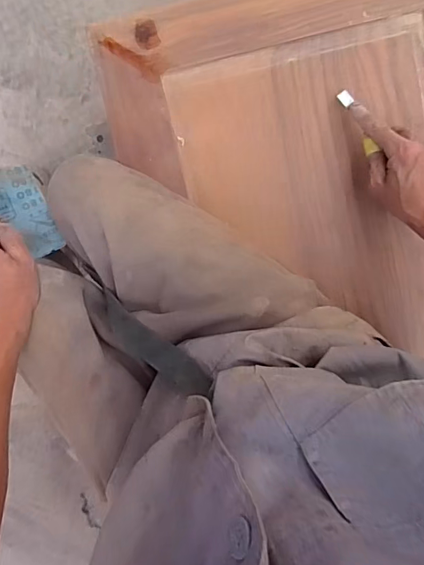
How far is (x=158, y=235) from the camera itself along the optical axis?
0.45 metres

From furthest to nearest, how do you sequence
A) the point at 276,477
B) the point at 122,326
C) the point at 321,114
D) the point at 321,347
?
1. the point at 321,114
2. the point at 122,326
3. the point at 321,347
4. the point at 276,477

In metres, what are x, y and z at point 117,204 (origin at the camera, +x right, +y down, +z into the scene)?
(-0.106, -0.088, 0.449)

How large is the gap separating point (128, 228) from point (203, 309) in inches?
4.75

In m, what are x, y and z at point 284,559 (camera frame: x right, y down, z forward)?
(0.033, 0.126, 0.210)

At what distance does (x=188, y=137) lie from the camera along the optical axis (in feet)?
1.69

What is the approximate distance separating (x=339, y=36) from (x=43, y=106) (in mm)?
680

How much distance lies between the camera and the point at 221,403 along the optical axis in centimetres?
33.4

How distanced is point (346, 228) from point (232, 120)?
0.21 m

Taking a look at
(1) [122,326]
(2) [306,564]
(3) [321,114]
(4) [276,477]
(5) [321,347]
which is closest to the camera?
(2) [306,564]

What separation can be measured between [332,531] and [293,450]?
0.235ft

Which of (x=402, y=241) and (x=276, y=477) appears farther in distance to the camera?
(x=402, y=241)

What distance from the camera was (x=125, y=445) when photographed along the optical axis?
464 millimetres

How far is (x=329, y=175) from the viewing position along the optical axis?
21.09 inches

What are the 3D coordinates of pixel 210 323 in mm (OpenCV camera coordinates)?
(-2, 41, 439)

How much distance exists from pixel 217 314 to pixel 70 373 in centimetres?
17.8

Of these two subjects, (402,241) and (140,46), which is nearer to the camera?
(140,46)

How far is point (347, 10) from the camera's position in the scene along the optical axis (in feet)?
1.60

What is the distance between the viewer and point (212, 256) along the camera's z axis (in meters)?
0.45

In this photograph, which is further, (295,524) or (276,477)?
(276,477)

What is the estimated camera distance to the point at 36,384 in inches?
18.99

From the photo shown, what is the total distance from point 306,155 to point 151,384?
34.1 cm

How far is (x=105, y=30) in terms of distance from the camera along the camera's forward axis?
0.47m
